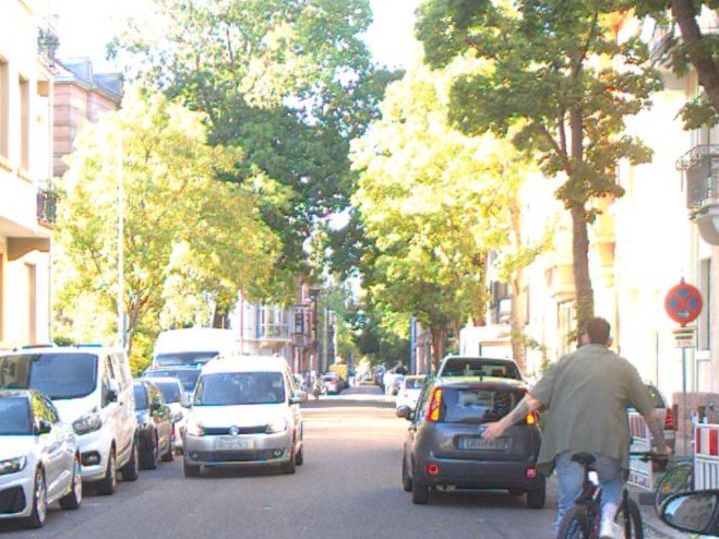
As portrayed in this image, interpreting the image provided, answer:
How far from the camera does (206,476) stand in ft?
87.3

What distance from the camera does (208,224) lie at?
65692mm

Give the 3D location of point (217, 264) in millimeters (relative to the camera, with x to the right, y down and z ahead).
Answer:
(-4824, -157, 59527)

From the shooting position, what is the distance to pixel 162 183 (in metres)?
60.8

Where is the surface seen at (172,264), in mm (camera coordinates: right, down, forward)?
(-6237, -169, 58784)

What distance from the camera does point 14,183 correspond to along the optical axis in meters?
34.6

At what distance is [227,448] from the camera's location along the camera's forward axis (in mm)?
27086

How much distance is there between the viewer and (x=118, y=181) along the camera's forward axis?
6118 centimetres

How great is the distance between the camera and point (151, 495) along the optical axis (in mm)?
22764

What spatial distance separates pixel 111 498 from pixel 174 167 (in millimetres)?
39924

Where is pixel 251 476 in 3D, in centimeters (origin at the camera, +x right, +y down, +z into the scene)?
(-161, 296, 2626)

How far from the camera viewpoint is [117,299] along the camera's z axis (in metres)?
62.9

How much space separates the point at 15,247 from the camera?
38.9 meters
